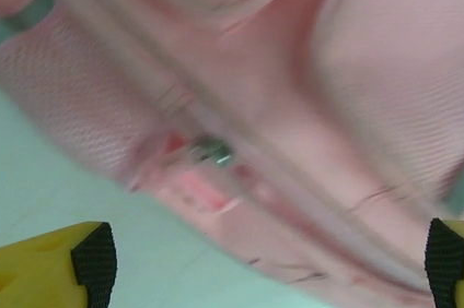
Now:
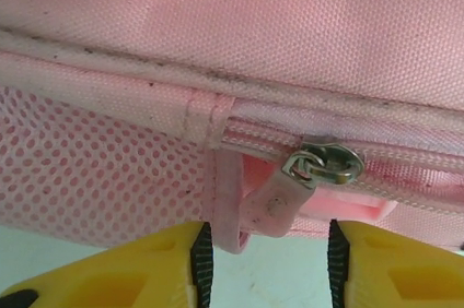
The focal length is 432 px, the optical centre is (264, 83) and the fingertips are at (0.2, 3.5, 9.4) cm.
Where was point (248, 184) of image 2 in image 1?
[164, 148]
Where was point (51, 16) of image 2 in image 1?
[136, 12]
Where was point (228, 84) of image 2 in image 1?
[195, 88]
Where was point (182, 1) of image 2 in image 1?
[196, 41]
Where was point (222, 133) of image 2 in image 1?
[176, 110]
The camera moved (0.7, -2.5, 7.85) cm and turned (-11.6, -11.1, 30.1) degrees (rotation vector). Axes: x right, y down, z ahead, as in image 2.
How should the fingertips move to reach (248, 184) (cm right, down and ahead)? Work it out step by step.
Same point in image 1: (164, 148)
Lens distortion: small
Corrected for the turn = (164, 148) rotated by (11.6, 11.1, -30.1) degrees = (269, 82)
Parallax in y = 82 − 184 = -102 px
Pixels from centre = 82 − 83 = -1 px
Depth = (focal length × move down − pixels from centre × move ahead) ÷ parallax = (432 × (-2.5) − (-1) × 7.85) ÷ (-102) = (-1080 − (-7.85)) ÷ (-102) = -1072.15 ÷ (-102) = 10.5 cm
Right of the camera = (x − centre x) × depth ÷ focal length = (248 − 264) × 10.5 ÷ 432 = -0.4 cm
Down from the camera = (y − centre y) × depth ÷ focal length = (184 − 83) × 10.5 ÷ 432 = 2.5 cm
From the fingertips = (right, down, depth) − fingertips = (-0.4, 2.5, 10.5) − (0.2, 3.5, 9.4) = (-0.6, -1.0, 1.1) cm
Between the fingers? maybe
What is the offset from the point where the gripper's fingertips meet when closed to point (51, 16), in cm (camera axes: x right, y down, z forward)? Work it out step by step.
Same point in image 1: (136, 12)
Lens distortion: small
Corrected for the turn = (136, 12) rotated by (11.6, 11.1, -30.1) degrees = (176, -19)
Parallax in x = 176 − 51 = 125 px
Pixels from centre = 176 − 264 = -88 px
Depth = (focal length × move right − pixels from centre × move ahead) ÷ parallax = (432 × 0.7 − (-88) × 7.85) ÷ 125 = (302.4 − (-690.8)) ÷ 125 = 993.2 ÷ 125 = 7.9 cm
Right of the camera = (x − centre x) × depth ÷ focal length = (51 − 264) × 7.9 ÷ 432 = -3.9 cm
Down from the camera = (y − centre y) × depth ÷ focal length = (16 − 83) × 7.9 ÷ 432 = -1.2 cm
From the fingertips = (right, down, depth) − fingertips = (-3.9, -1.2, 7.9) − (0.2, 3.5, 9.4) = (-4.1, -4.7, -1.5) cm
Between the fingers? no
